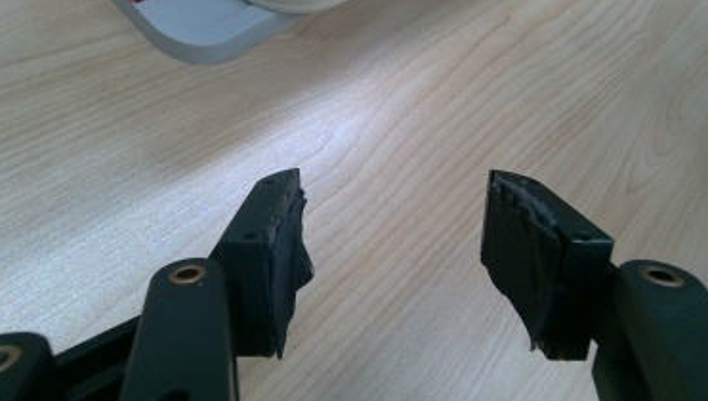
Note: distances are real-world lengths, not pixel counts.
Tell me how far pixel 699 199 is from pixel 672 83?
0.095 meters

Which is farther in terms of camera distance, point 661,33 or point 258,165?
point 661,33

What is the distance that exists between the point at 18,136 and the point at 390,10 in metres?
0.178

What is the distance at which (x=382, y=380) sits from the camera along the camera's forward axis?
157 mm

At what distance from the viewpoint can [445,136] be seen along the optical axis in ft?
0.682

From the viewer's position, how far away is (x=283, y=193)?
0.291 feet

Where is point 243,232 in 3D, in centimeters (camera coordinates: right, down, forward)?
(-2.0, 0.6, 7.4)

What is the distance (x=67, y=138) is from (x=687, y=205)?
34.0 centimetres

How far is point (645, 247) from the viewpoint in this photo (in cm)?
23.8

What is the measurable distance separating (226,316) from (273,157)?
0.378 feet

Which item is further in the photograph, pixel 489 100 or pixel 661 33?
pixel 661 33

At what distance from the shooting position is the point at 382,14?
22.0 centimetres

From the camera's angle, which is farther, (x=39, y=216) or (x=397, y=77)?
(x=397, y=77)

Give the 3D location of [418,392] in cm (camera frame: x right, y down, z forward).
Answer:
(2.5, 7.4, 16.1)

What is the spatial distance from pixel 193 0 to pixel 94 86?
0.053 metres

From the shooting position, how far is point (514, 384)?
177 millimetres

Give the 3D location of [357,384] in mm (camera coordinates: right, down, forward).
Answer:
(1, 68, 153)

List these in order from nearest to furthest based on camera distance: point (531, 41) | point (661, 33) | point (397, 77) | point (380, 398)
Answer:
point (380, 398) < point (397, 77) < point (531, 41) < point (661, 33)

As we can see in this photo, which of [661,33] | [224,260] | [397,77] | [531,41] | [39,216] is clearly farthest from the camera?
[661,33]

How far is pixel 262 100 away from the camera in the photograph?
177 millimetres

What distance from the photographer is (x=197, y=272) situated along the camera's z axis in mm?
71

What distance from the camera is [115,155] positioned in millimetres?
148

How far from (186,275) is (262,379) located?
3.42 inches
